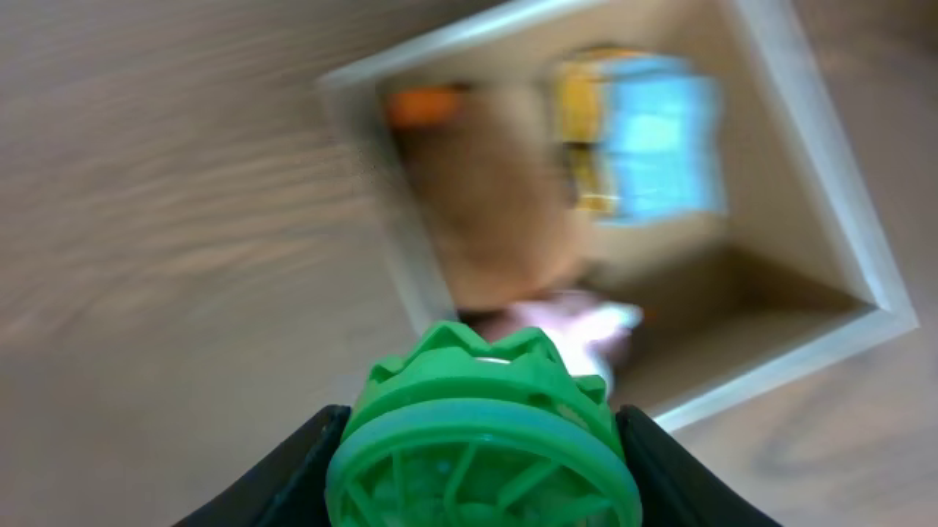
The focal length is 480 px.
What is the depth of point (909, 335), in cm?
31.4
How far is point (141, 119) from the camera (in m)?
0.288
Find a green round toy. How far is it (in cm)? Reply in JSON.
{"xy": [479, 445], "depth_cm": 6.5}
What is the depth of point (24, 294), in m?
0.279
